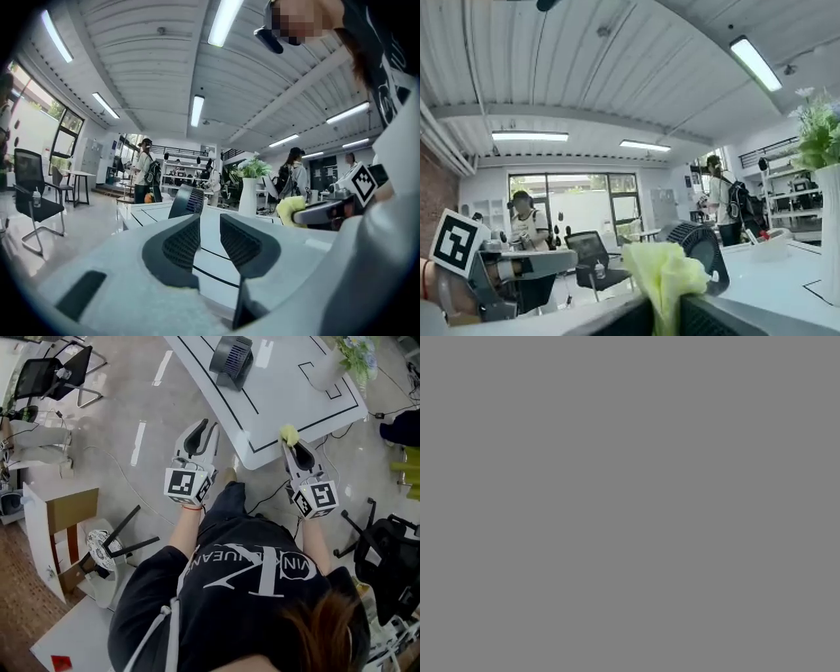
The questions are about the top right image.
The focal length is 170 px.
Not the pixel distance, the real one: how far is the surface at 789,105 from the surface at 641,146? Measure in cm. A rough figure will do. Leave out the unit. 330
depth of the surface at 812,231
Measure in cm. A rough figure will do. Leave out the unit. 194
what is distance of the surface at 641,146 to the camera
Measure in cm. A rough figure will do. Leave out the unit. 355
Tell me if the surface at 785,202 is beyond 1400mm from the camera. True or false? true
